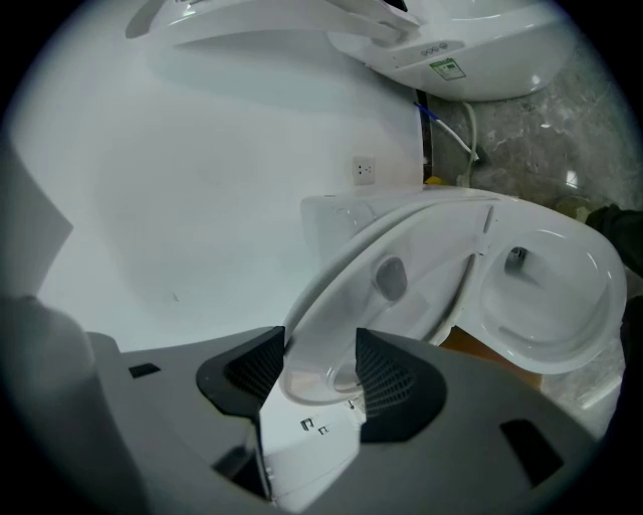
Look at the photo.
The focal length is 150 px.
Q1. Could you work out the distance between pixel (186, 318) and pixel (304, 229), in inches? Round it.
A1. Roughly 16 inches in a straight line.

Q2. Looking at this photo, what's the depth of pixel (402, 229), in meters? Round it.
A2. Looks like 0.11 meters.

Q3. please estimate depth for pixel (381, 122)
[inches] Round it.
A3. Its depth is about 15 inches.

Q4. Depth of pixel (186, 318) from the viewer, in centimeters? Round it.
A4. Roughly 32 centimeters.

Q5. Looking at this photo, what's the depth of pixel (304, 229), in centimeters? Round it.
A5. Roughly 40 centimeters from the viewpoint.

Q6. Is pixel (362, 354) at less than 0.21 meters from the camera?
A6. yes

